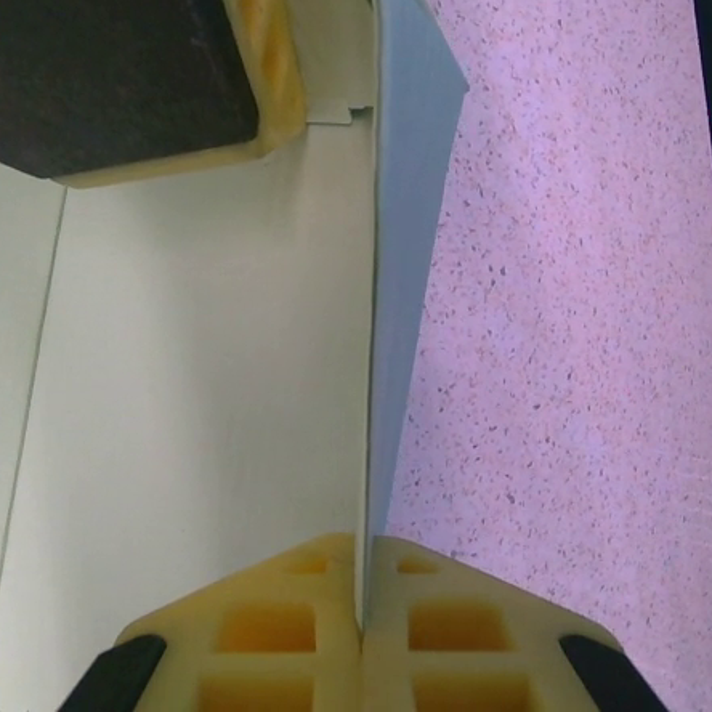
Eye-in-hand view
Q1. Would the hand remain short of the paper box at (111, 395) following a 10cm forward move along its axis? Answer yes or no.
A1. no

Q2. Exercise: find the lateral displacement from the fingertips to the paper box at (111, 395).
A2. Just about 6cm to the left.

